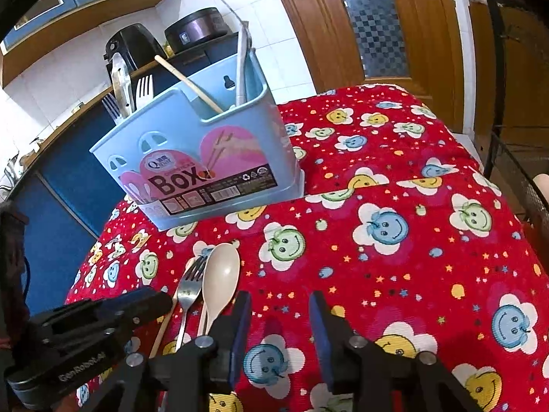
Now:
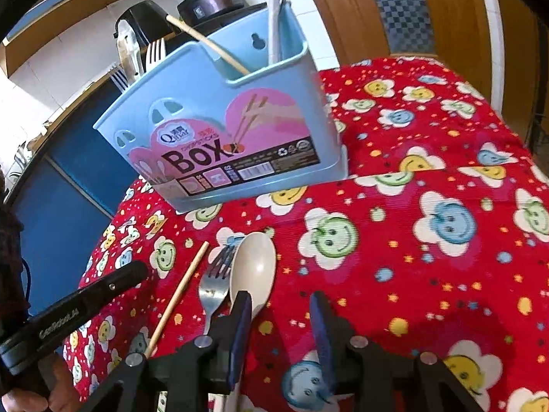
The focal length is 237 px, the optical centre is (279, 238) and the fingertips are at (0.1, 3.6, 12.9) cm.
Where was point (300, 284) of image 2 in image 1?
[259, 283]
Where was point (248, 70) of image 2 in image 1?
[220, 108]
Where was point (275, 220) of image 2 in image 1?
[240, 234]
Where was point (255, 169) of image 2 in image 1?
[224, 192]
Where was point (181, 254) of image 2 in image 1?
[163, 264]
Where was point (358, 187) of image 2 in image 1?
[307, 203]
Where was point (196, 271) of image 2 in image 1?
[175, 278]
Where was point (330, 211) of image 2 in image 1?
[283, 224]
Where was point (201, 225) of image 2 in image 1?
[179, 239]
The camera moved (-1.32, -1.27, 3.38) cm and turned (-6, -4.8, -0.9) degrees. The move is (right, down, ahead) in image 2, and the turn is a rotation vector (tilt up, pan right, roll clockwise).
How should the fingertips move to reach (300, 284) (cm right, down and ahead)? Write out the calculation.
In image 1: (259, 283)
Lens distortion: small
Corrected for the turn = (259, 283) rotated by (6, 4.8, 0.9) degrees = (279, 257)
Shift in y = 257 - 284 = -27 px
Pixels from centre = 257 - 238 = 19 px
Depth = (focal length · move down - pixels from centre · move ahead) / shift = (237 · (-1.27) - 19 · 3.38) / (-27) = (-300.99 - 64.22) / (-27) = -365.21 / (-27) = 13.5 cm
Right of the camera = (x - centre x) · depth / focal length = (300 - 279) · 13.5 / 237 = 1.2 cm
Down from the camera = (y - centre y) · depth / focal length = (284 - 238) · 13.5 / 237 = 2.6 cm
From the fingertips = (right, down, depth) - fingertips = (1.2, 2.6, 13.5) - (0.1, 3.6, 12.9) = (1.1, -1.0, 0.6) cm
Would closing now pinch that exact spot? maybe
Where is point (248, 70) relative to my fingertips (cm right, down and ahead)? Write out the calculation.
In image 1: (220, 108)
Lens distortion: too large to triangulate
Depth ≈ 15.3 cm
Right of the camera ≈ -2.4 cm
Down from the camera ≈ -13.3 cm
From the fingertips = (right, down, depth) - fingertips = (-2.4, -13.3, 15.3) - (0.1, 3.6, 12.9) = (-2.5, -16.9, 2.4) cm
Would closing now pinch that exact spot? no
